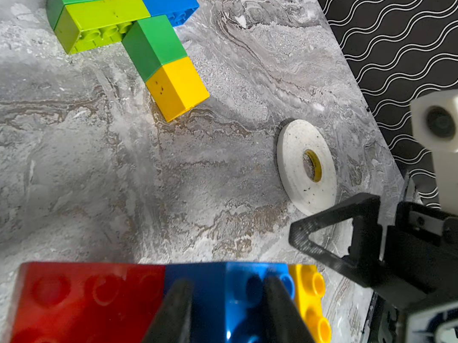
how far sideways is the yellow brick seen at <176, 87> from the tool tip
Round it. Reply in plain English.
Lining my fingers up with the yellow brick seen at <176, 87> takes a sideways move of 4 cm left.
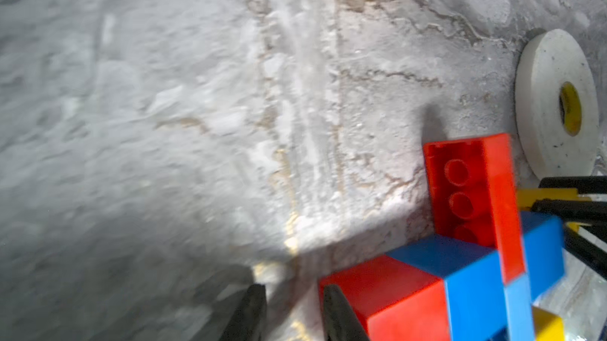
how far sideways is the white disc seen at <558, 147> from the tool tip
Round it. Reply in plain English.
Lining my fingers up with the white disc seen at <558, 147> takes a sideways move of 20 cm right.
